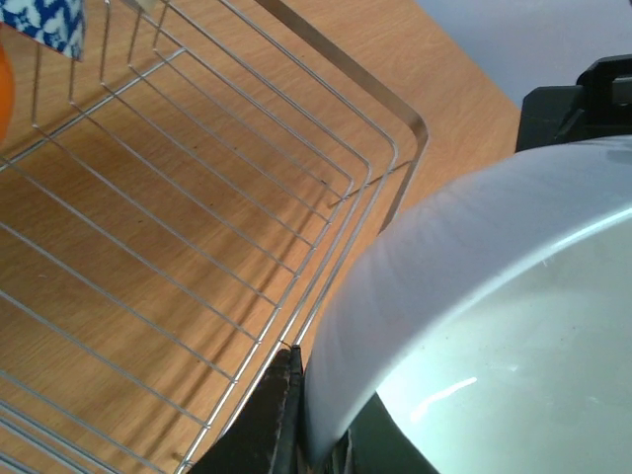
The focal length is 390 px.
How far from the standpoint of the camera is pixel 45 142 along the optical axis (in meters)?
0.28

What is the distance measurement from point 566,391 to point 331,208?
26.1 centimetres

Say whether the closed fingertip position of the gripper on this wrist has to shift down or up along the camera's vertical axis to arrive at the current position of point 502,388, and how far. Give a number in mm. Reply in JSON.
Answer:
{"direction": "down", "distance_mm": 19}

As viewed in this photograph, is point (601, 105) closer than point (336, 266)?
Yes

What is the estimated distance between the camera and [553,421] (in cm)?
13.2

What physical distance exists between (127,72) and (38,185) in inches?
5.19

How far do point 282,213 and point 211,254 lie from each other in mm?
76

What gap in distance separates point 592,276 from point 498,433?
0.203 feet

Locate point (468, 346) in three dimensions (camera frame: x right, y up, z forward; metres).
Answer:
(0.050, -0.036, 0.125)

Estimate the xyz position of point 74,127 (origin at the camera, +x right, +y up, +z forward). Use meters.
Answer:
(-0.180, 0.080, 0.289)

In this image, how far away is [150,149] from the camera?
0.31 m

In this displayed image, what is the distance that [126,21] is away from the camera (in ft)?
1.16

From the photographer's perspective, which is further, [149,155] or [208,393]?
[149,155]

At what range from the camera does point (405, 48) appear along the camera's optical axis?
561mm

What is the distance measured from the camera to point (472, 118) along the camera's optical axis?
0.56m

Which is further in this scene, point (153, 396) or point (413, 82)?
point (413, 82)

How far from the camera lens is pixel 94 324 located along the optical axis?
0.24 m

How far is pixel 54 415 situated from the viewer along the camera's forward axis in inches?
8.43

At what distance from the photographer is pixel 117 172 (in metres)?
0.29

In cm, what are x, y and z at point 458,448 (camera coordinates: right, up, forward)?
(4.9, -7.2, 12.9)

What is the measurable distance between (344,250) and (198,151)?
0.15 metres

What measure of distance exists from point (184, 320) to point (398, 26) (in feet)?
1.75

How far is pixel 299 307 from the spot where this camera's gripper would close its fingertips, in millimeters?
215

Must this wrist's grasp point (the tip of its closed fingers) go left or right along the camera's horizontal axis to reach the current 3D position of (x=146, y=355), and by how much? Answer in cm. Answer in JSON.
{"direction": "left", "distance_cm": 10.8}

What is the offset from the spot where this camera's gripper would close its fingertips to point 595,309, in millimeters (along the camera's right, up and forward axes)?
(85, 11, 20)

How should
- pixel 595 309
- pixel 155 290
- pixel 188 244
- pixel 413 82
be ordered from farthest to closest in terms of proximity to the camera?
pixel 413 82 > pixel 188 244 > pixel 155 290 > pixel 595 309

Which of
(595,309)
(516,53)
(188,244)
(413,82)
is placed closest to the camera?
(595,309)
